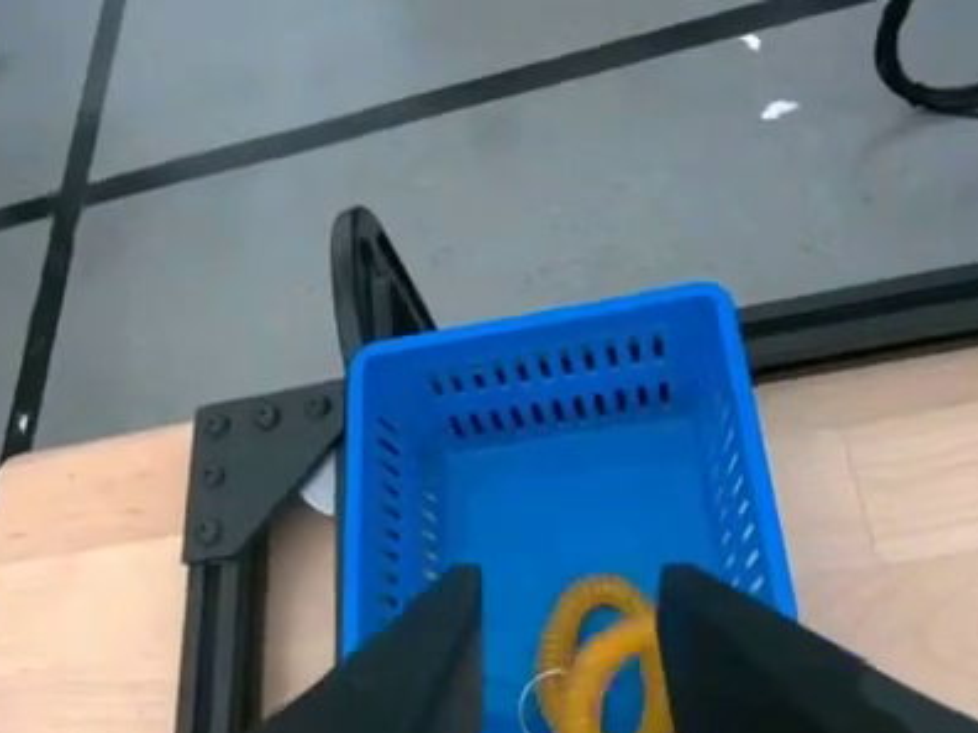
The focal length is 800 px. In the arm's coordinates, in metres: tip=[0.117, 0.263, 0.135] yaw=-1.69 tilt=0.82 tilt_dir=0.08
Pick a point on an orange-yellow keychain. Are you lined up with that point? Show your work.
Orange-yellow keychain: at (603, 704)
Where the gripper would land, going straight down: (627, 721)
Error right in the picture: about -0.006 m
Error up in the picture: about 0.004 m
Picture right, in the arm's axes = (cos(yaw), sin(yaw)) = (cos(-1.69), sin(-1.69)) = (-0.119, -0.993)
Picture up, in the arm's axes = (-sin(yaw), cos(yaw)) = (0.993, -0.119)
Move = error right * picture right + error up * picture up = -0.006 * (-0.119, -0.993) + 0.004 * (0.993, -0.119) = (0.005, 0.005) m
Target = tip + move = (0.117, 0.263) + (0.005, 0.005) = (0.122, 0.268) m
Distance to move = sqrt(0.005^2 + 0.005^2) = 0.007 m
Lined up (within 0.02 m)? 0.007 < 0.02, so yes
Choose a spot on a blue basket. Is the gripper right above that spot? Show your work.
Blue basket: at (411, 470)
Where the gripper would land, going straight down: (627, 721)
Error right in the picture: about -0.060 m
Error up in the picture: about 0.075 m
Picture right, in the arm's axes = (cos(yaw), sin(yaw)) = (cos(-1.69), sin(-1.69)) = (-0.119, -0.993)
Picture up, in the arm's axes = (-sin(yaw), cos(yaw)) = (0.993, -0.119)
Move = error right * picture right + error up * picture up = -0.060 * (-0.119, -0.993) + 0.075 * (0.993, -0.119) = (0.082, 0.051) m
Target = tip + move = (0.117, 0.263) + (0.082, 0.051) = (0.199, 0.314) m
Distance to move = sqrt(0.082^2 + 0.051^2) = 0.097 m
Lined up (within 0.02 m)? 0.097 >= 0.02, so no
